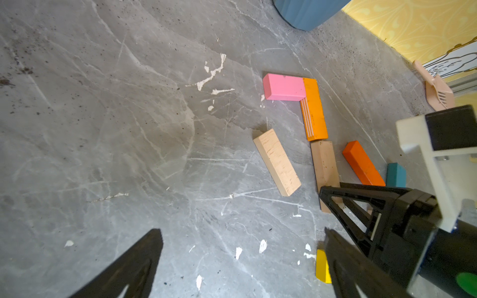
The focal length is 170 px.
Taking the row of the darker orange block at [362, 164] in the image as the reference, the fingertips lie below it.
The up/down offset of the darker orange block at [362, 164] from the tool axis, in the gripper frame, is 5.7 cm down.
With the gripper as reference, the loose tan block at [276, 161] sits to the right.
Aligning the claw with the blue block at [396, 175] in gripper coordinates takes 27.6 cm right and 9.1 cm down.
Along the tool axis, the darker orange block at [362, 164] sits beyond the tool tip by 15.8 cm.
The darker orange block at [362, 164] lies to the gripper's right.
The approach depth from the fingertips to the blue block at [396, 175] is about 17.5 cm.
